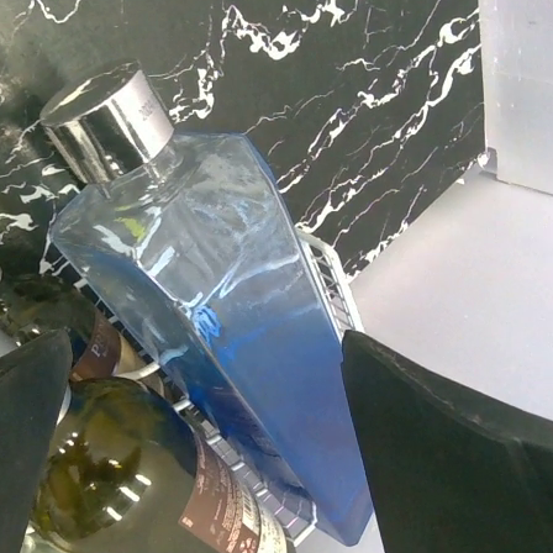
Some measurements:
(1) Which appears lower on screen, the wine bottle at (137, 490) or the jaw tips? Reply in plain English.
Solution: In the image, the wine bottle at (137, 490) appears lower than the jaw tips.
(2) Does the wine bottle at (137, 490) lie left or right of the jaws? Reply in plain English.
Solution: Left, that's it.
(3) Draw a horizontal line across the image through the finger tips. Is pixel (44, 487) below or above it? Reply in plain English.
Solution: In the image, pixel (44, 487) is below the finger tips.
